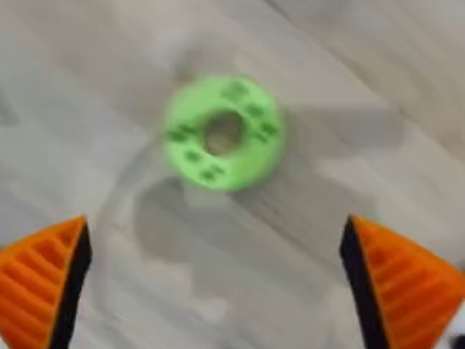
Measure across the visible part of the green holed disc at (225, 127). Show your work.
True size ≈ 8.5 cm
Opposite edges: (225, 77), (225, 190)
Size in the image = 190 − 77 = 113 px
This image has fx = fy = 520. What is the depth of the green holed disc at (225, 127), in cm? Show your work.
Depth = focal length × true size / size in the image = 520 × 8.5 / 113 = 39.1 cm
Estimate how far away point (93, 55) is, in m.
0.407
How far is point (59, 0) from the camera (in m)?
0.401
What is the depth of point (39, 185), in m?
0.422
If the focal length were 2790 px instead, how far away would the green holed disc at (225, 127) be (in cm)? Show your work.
Depth = focal length × true size / size in the image = 2790 × 8.5 / 113 = 209.9 cm
